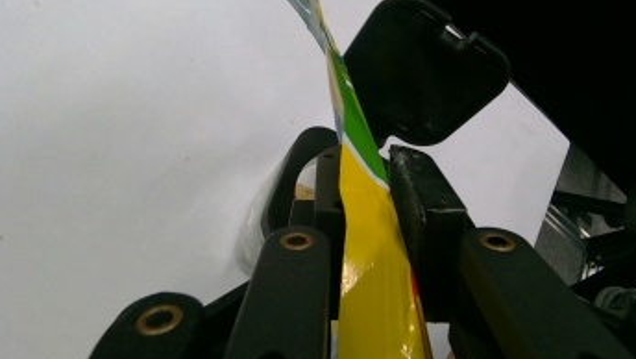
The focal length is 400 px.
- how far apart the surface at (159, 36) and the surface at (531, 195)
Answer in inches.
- 14.2 inches
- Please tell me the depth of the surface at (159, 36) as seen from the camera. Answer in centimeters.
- 29.6 centimeters
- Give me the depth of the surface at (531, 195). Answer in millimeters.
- 387 millimeters
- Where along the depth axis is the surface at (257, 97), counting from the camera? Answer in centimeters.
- 31.0 centimeters
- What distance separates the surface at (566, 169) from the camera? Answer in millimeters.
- 1353 millimeters
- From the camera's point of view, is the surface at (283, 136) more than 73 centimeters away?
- Nope
